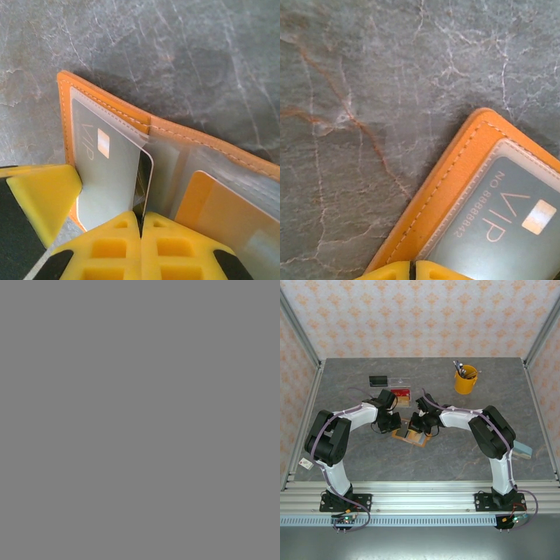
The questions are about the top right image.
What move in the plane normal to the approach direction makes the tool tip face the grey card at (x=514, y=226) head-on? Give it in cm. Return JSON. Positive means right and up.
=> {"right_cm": 3.4, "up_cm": 1.3}
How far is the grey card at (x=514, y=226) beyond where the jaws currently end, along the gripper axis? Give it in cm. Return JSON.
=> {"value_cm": 0.9}
